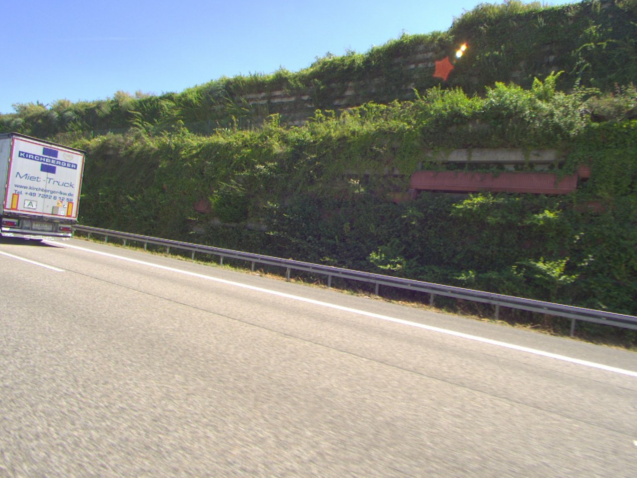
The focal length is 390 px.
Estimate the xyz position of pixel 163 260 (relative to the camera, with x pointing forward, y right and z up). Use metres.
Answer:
(17.44, -6.71, -0.92)

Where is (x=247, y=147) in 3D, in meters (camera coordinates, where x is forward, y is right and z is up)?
(23.86, -4.17, 5.22)

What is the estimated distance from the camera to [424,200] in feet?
52.8

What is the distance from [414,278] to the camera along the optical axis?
1449 centimetres

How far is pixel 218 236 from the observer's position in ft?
73.0

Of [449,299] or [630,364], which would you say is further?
[449,299]

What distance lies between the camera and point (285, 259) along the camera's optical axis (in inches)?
760

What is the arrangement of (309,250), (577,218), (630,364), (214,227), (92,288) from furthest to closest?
(214,227) → (309,250) → (577,218) → (92,288) → (630,364)

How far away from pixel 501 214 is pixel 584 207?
271 cm

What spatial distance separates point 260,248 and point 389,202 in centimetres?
682

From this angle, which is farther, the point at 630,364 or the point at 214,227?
the point at 214,227

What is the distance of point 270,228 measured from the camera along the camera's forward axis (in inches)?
778

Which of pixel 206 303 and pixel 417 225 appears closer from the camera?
pixel 206 303

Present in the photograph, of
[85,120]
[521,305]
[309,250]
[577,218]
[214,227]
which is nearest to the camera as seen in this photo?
[521,305]

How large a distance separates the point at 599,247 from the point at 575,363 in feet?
24.0

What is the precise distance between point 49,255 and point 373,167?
42.4 feet

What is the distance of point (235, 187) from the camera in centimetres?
2223

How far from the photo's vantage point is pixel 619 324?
30.7 feet

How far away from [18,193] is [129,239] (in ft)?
24.0

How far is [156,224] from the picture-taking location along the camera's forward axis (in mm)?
24511

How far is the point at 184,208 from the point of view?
80.9ft

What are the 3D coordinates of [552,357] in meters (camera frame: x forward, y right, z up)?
(7.47, 4.63, -2.25)

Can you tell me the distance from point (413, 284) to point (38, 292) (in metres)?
9.63
